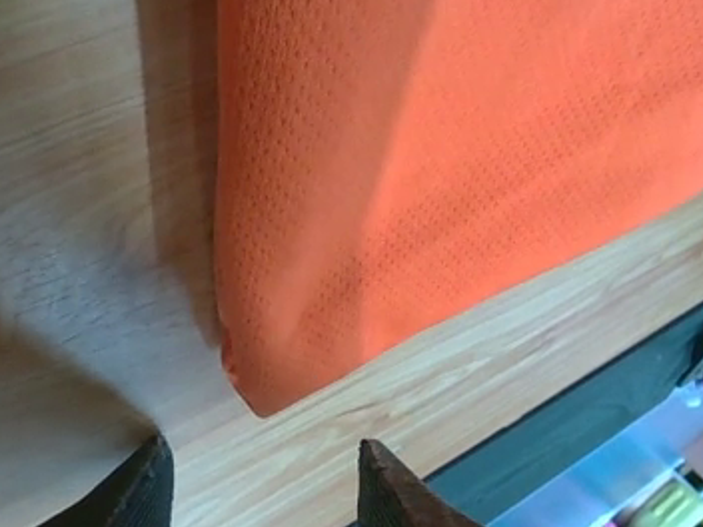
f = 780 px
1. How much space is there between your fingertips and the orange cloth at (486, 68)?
80 millimeters in a straight line.
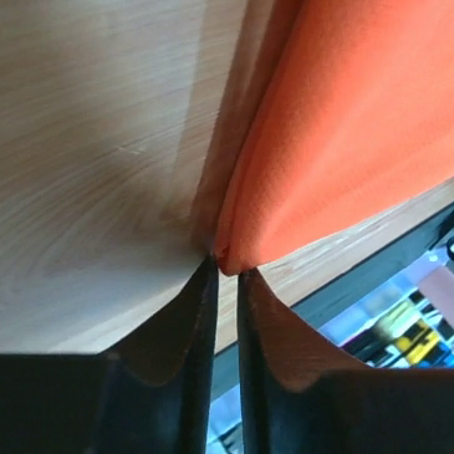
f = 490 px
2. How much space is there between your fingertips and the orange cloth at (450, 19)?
90 millimeters in a straight line.
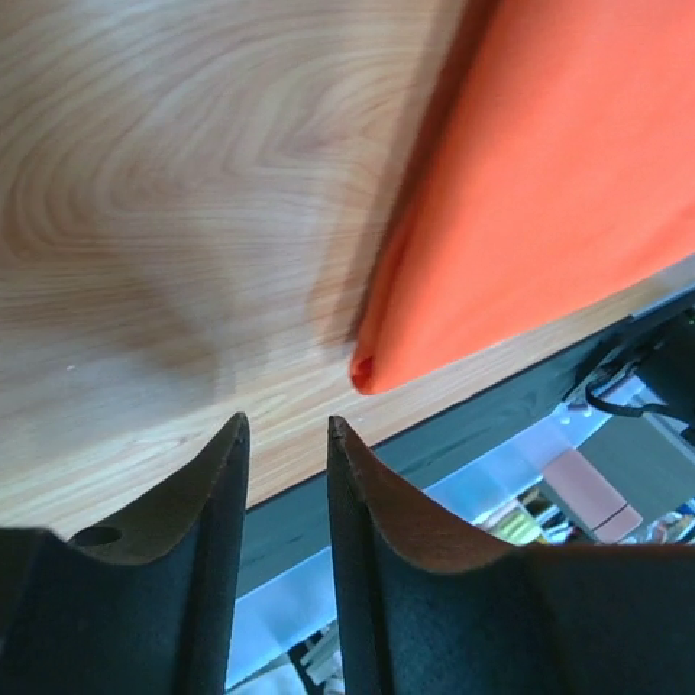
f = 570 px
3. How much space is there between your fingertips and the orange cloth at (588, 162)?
109 millimeters in a straight line.
